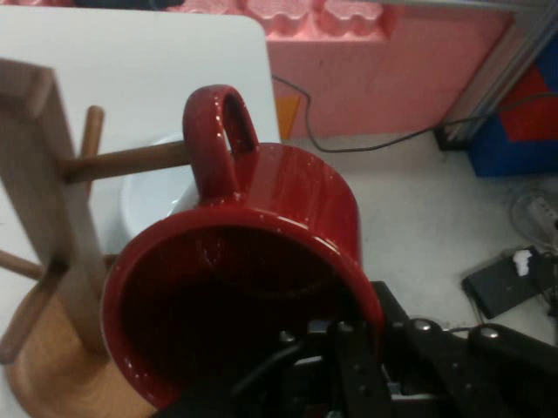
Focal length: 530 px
Give the depth of the peg at (x=132, y=159) relative to the camera. Answer in a sentence.

The peg at (x=132, y=159) lies at roughly 19.5 cm from the camera.

Give the depth of the surface at (x=96, y=271) relative to the camera. Use a full sentence.

The distance between the camera and the surface at (x=96, y=271) comes out to 28.4 cm.

So how far away from us is the surface at (x=434, y=47) in this picture? Answer in a sentence.

Judging by eye, the surface at (x=434, y=47) is 107.3 cm from the camera.

camera to the surface at (x=424, y=113) distance pls
Answer in a sentence.

The surface at (x=424, y=113) has a depth from the camera of 128.3 cm.

I'd like to know which is nearer the camera: the surface at (x=304, y=117) or the surface at (x=387, y=41). Answer in a sentence.

Weighing the surface at (x=304, y=117) against the surface at (x=387, y=41) for camera distance, the nearer is the surface at (x=387, y=41).

Less than 69 cm from the camera: is that where the surface at (x=146, y=192) is? True or false?

True.

Give the depth of the surface at (x=98, y=236) relative to the camera. Answer in a sentence.

The camera sees the surface at (x=98, y=236) at a depth of 47.6 cm.

